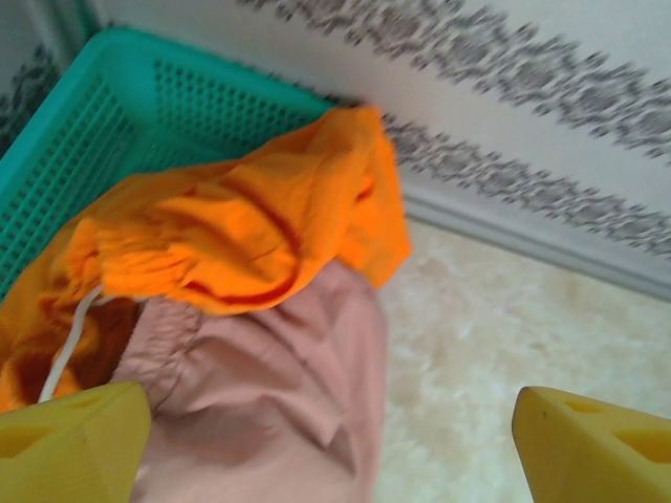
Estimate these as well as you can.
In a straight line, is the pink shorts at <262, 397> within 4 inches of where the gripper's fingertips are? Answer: Nope.
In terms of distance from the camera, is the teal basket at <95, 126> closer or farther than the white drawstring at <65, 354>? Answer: Farther.
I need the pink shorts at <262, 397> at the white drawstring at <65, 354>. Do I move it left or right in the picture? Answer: Left.
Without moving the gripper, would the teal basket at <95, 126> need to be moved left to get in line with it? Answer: Nope.
